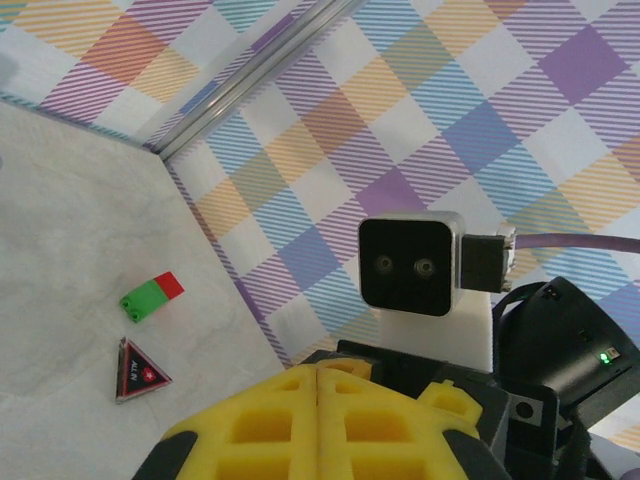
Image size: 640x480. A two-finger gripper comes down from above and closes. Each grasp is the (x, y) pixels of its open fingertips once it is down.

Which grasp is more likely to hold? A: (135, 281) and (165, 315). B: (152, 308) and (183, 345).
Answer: A

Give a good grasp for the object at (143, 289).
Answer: [[134, 281], [161, 317]]

